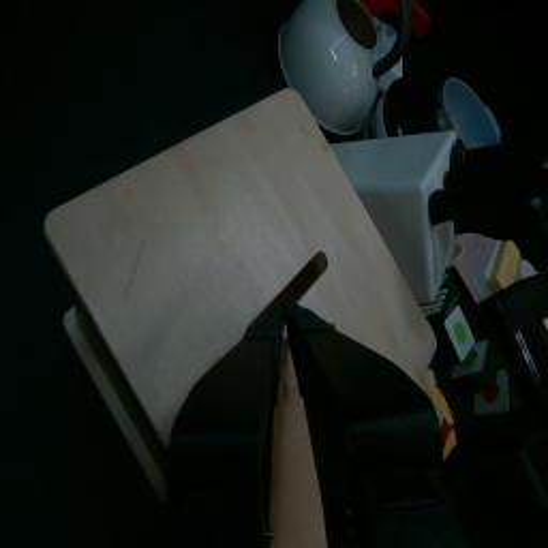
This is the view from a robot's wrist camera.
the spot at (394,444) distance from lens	0.071 m
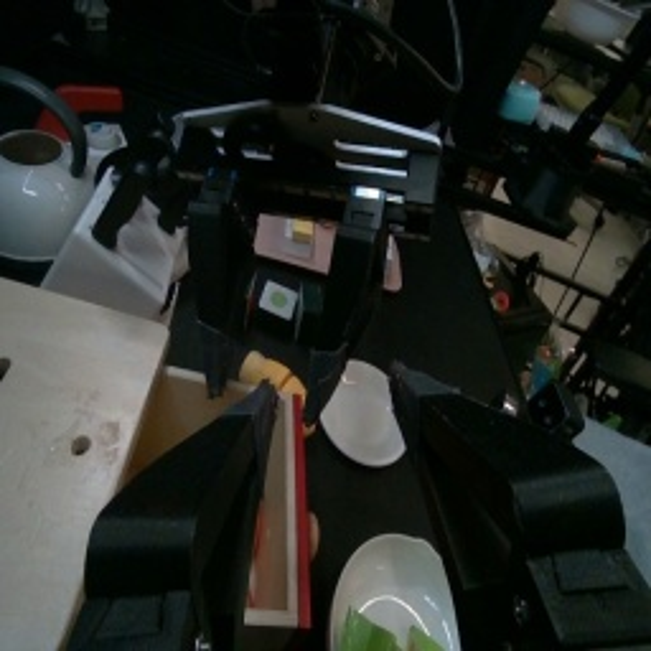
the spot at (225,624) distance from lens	0.096 m
